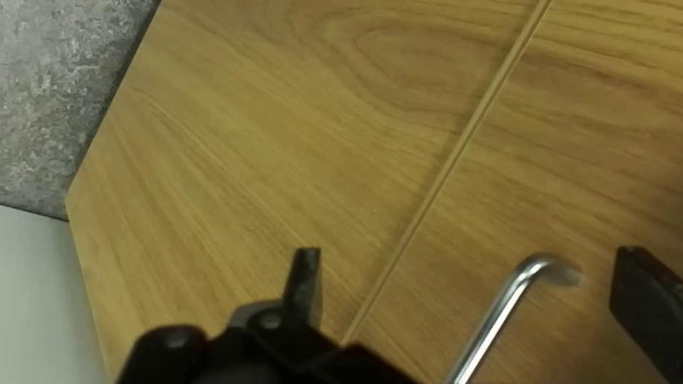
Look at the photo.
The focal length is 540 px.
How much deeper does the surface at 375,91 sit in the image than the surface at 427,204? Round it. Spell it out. Six centimetres.
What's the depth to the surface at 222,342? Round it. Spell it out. Twelve centimetres.
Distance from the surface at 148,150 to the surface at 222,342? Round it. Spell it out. Fifty-one centimetres.
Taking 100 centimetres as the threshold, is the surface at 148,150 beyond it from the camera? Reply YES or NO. NO.
